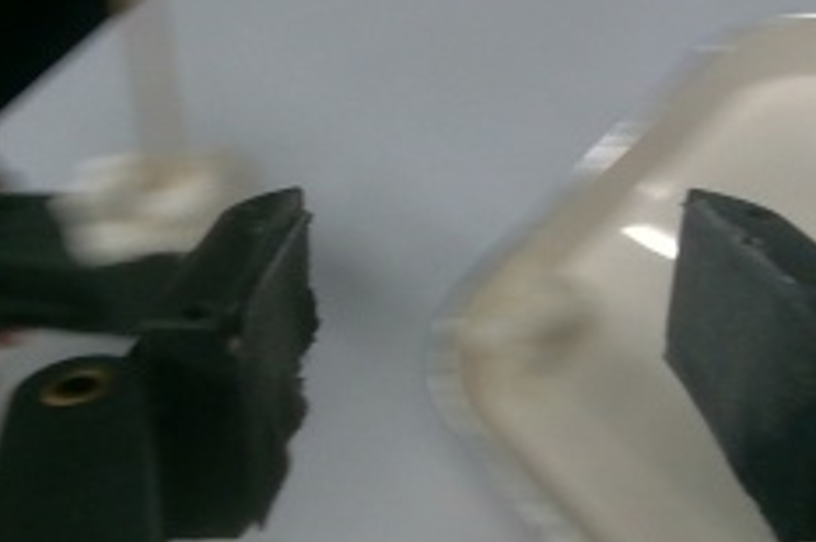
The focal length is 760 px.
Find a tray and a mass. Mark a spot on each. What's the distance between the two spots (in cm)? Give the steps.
Tray: at (796, 68), depth ≈ 21.4 cm
Mass: at (134, 208), depth ≈ 13.9 cm
Difference in the image plane ≈ 16.4 cm
Depth difference = 21.4 - 13.9 = 7.5 cm
Distance = √(difference in the image plane² + depth difference²) = √(16.4² + 7.5²) = 18.0 cm
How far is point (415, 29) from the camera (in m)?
0.31
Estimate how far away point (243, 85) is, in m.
0.34
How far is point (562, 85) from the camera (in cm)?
25.7
